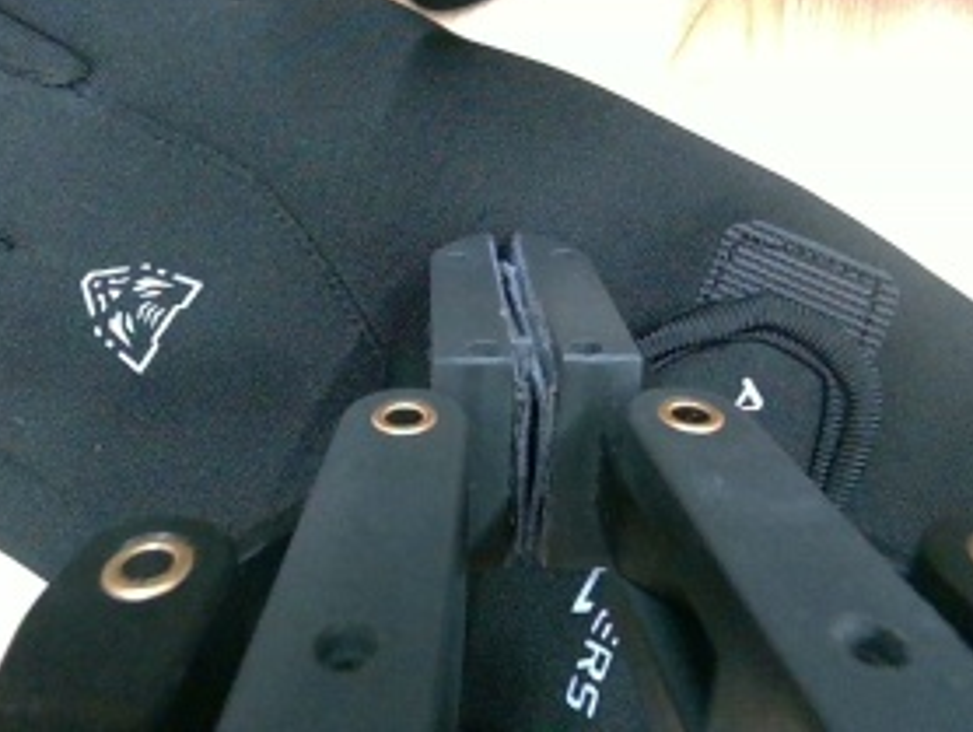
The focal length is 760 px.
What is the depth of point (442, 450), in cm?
7.3
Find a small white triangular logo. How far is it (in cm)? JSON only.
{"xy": [134, 299], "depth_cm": 14.7}
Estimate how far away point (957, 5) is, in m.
0.21
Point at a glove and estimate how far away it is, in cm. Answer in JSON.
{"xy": [155, 103], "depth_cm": 16.8}
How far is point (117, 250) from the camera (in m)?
0.15
